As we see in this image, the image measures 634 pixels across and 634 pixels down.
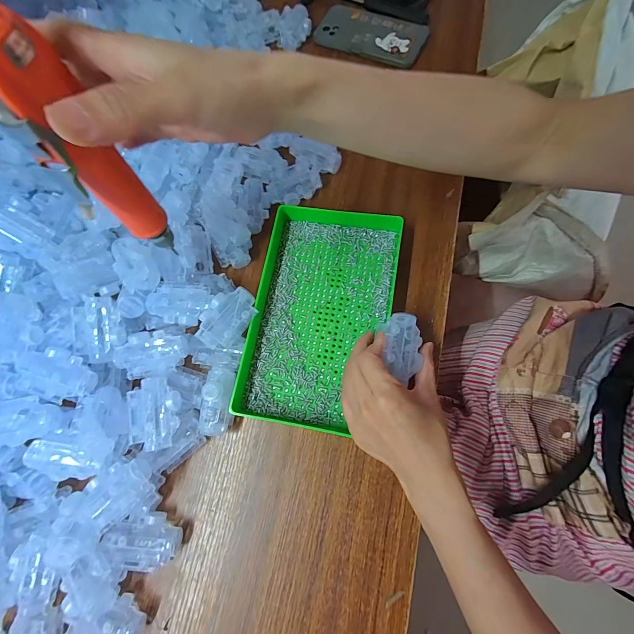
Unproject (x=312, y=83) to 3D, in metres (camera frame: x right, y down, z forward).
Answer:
(-0.003, -0.141, 0.194)

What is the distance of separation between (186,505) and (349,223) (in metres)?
0.36

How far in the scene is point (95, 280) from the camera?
0.35 m

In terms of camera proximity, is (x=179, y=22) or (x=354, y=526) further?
(x=179, y=22)

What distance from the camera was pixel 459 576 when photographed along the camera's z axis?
0.823ft

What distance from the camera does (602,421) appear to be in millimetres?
334

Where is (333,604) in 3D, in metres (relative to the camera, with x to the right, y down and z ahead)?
(0.016, 0.269, 0.300)

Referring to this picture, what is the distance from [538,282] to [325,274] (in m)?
0.42

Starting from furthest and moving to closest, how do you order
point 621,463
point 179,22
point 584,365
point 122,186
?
point 179,22 > point 584,365 > point 621,463 > point 122,186

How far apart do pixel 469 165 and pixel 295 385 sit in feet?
0.88

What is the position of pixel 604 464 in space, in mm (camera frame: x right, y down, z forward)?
(294, 151, 328)

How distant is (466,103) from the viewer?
0.23 m

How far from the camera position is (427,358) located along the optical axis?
12.40 inches

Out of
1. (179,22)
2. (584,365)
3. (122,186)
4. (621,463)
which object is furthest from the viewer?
(179,22)

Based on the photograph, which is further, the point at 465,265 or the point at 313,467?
the point at 465,265

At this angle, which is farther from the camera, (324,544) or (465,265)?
(465,265)

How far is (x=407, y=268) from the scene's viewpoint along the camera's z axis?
1.251 ft

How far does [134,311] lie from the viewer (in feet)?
1.16

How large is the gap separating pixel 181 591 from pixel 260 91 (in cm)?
43.0

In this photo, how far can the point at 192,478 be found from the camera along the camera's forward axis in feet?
1.13

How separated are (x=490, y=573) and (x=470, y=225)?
16.99 inches

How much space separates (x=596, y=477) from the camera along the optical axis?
1.072 ft

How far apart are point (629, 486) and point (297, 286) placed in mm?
382
